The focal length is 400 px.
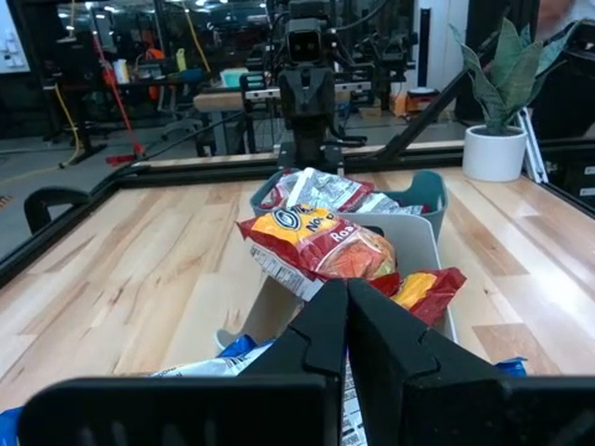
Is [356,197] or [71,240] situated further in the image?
[71,240]

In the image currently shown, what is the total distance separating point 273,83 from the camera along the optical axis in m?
0.578

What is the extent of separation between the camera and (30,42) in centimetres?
392.4

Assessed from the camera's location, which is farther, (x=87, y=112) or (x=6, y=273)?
(x=87, y=112)

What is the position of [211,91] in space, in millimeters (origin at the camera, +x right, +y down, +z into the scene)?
(-441, -678, 2075)

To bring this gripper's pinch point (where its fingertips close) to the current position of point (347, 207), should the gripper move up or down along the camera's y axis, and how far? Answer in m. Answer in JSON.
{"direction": "up", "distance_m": 0.036}

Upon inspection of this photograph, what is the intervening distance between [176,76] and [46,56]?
128.5 centimetres

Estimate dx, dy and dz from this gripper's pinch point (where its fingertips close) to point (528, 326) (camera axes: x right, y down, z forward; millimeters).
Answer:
(183, 68, 223)

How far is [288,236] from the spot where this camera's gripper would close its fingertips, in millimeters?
169

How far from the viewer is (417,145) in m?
0.808

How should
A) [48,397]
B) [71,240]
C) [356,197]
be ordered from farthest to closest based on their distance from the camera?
[71,240], [356,197], [48,397]

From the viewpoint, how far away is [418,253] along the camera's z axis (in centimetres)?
34.7

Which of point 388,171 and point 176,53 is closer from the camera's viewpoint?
point 388,171

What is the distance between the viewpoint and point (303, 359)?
6.3 centimetres

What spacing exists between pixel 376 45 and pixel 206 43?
2.370 metres

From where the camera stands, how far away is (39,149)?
4.656m

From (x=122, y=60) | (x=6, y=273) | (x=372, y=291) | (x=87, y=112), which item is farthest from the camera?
(x=87, y=112)

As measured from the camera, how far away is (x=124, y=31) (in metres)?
3.933

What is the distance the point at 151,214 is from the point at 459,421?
2.117 ft

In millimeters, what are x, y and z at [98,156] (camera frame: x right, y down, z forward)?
(-2088, -696, 4249)

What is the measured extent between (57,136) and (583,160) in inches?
211.40

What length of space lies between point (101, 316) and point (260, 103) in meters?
0.363

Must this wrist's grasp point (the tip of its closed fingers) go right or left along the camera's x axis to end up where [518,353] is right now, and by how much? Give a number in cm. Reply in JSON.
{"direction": "right", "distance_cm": 15.9}

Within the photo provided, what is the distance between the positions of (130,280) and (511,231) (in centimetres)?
45.9

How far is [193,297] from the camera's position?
415 mm

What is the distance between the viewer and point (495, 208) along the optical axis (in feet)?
1.818

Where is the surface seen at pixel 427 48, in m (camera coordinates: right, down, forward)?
(1.489, -2.000, 4.569)
